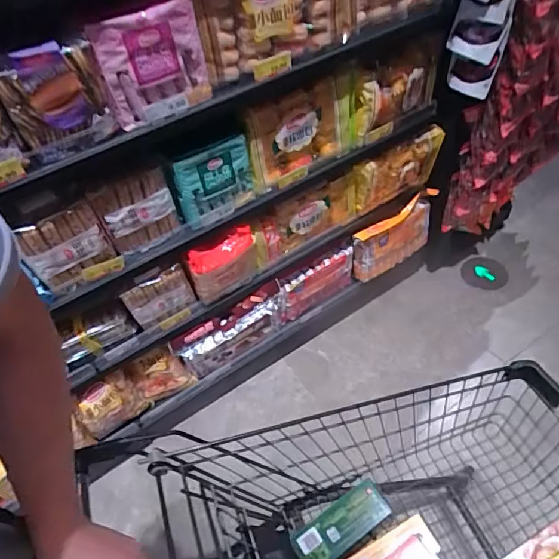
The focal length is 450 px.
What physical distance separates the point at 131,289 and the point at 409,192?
0.901 m

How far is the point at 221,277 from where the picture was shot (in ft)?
3.845

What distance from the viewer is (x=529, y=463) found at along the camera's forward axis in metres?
0.874

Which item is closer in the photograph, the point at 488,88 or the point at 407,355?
the point at 488,88

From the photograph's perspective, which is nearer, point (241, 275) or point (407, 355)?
point (241, 275)

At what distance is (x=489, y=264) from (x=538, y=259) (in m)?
0.192

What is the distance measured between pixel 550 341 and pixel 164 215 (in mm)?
1308

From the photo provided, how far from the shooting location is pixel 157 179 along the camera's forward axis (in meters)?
0.961

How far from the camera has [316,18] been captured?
910 millimetres

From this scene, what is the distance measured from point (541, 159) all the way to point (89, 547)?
1627 millimetres

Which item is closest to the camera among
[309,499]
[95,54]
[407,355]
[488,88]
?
[95,54]

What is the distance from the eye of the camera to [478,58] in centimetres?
106.9

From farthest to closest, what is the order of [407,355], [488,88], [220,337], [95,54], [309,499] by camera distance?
[407,355]
[220,337]
[488,88]
[309,499]
[95,54]

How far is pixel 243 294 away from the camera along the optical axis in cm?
132.9

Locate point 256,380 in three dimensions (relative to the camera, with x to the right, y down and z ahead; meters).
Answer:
(-0.078, 0.345, 1.548)

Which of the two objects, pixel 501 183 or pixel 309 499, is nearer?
pixel 309 499

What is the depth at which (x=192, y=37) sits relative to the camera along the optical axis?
812 millimetres

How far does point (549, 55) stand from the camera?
1060mm

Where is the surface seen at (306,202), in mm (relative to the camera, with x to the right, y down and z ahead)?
(74, -213, 1257)

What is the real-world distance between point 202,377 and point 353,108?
2.901ft

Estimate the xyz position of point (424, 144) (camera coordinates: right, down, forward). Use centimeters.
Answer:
(42.8, -39.8, 132.3)

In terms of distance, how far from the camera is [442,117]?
1274mm

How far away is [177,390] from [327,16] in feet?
3.490
